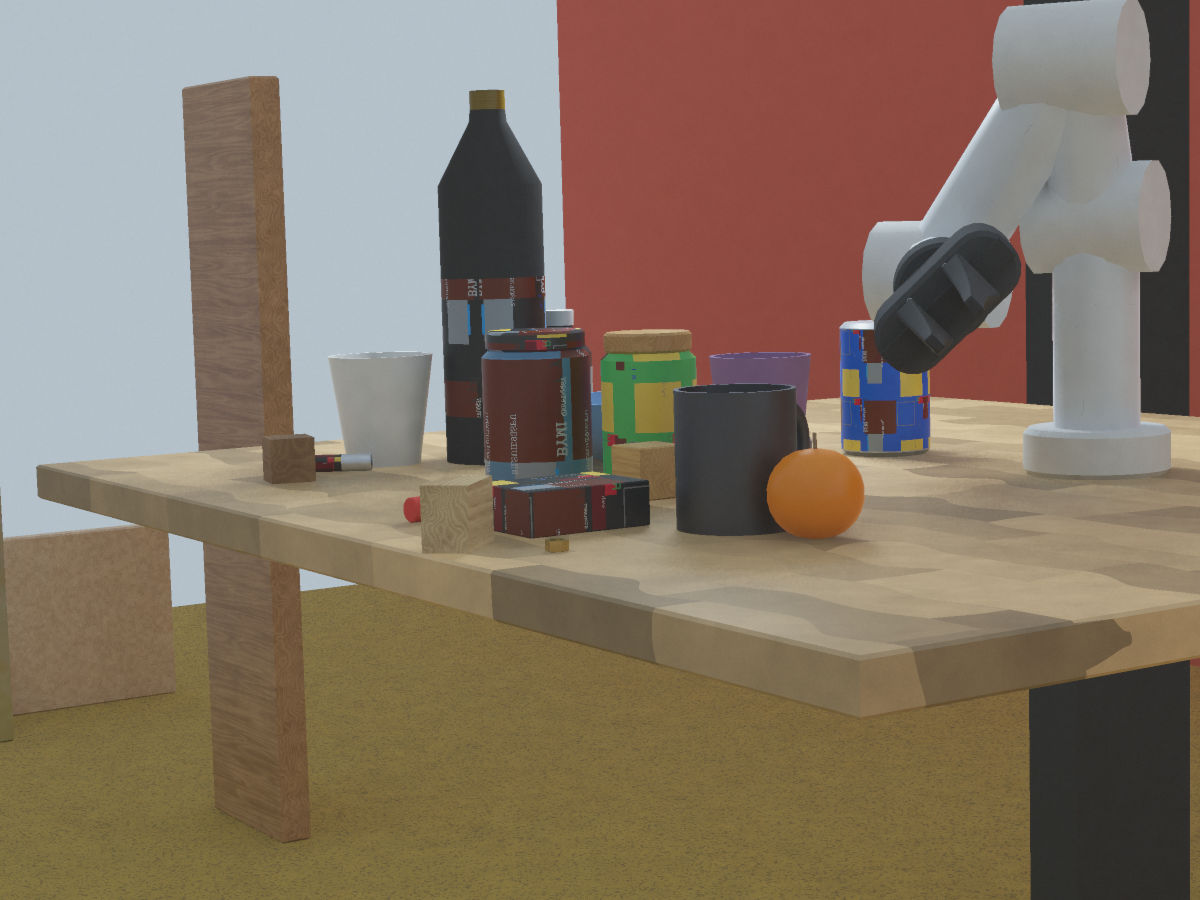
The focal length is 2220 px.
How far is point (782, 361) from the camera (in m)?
1.524
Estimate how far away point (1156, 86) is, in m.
2.994
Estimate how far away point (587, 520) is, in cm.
142.8
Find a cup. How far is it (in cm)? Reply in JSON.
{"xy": [382, 404], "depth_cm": 184.1}
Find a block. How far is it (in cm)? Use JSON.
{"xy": [456, 514], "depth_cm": 134.9}
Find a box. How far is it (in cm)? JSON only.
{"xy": [569, 504], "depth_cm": 142.0}
